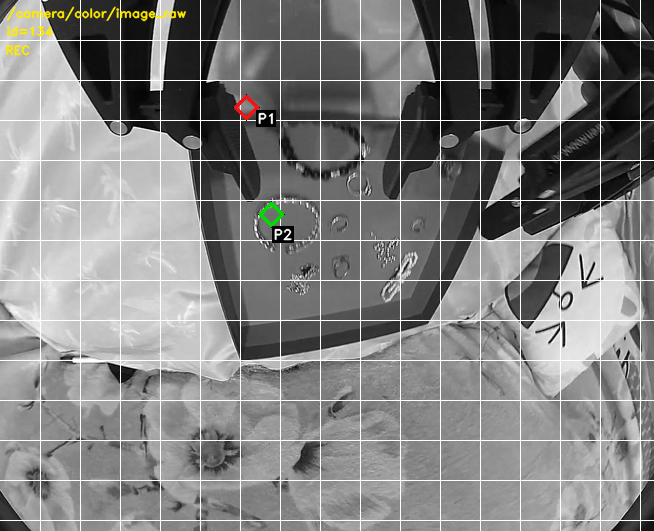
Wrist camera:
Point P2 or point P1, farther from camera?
point P2
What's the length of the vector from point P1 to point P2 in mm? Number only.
93
